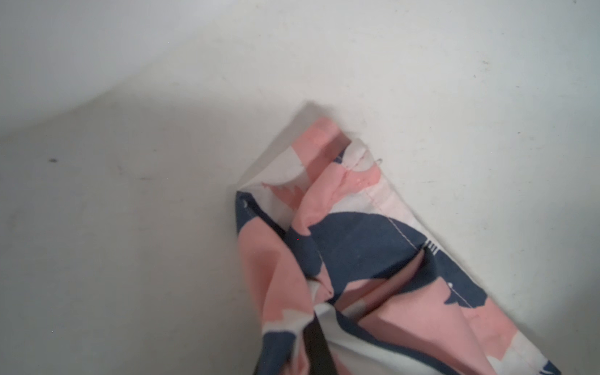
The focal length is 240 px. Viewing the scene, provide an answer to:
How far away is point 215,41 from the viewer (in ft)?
0.26

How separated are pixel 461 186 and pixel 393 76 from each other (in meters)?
0.07

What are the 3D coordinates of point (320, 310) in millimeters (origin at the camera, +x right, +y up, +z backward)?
(8, -44, -94)

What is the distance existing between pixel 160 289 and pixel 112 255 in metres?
0.02

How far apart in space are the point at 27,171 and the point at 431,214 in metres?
0.15

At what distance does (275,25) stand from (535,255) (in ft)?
0.63

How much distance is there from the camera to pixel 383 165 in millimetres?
107

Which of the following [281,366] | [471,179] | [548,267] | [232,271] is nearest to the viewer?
[281,366]

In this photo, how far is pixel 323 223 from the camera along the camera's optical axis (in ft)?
0.32

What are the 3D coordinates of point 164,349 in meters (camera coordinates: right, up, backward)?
(-0.044, -0.050, -0.080)

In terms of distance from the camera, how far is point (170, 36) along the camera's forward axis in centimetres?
7.5

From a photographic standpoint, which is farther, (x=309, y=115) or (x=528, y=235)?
(x=528, y=235)

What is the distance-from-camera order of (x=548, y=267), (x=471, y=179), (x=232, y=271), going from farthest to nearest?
1. (x=548, y=267)
2. (x=471, y=179)
3. (x=232, y=271)

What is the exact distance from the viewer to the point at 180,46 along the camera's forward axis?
0.08m

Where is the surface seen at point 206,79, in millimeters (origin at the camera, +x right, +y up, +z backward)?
(-31, 34, -80)

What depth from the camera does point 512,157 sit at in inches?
5.60

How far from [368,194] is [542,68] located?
152mm

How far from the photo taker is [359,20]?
10.1cm

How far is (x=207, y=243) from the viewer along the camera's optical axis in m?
0.08

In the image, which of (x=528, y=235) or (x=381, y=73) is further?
(x=528, y=235)

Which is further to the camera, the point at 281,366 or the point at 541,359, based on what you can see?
the point at 541,359

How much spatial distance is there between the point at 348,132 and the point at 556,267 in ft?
0.57

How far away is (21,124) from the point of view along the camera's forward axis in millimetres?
64
